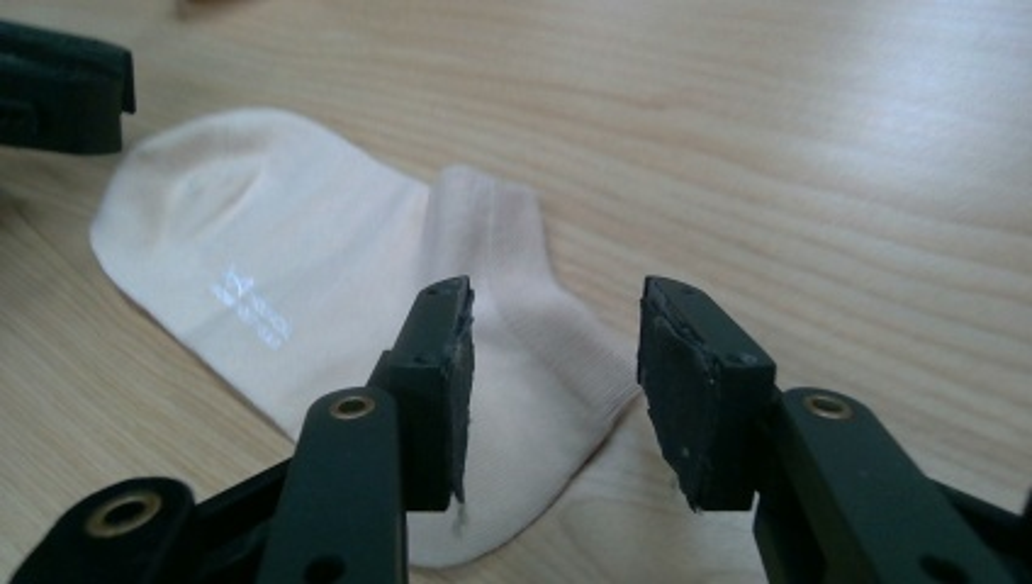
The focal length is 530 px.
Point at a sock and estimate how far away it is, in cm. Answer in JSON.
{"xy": [271, 239], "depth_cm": 17.1}
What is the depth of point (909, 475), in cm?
5.6
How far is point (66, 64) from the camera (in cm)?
17.6
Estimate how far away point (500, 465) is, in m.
0.12
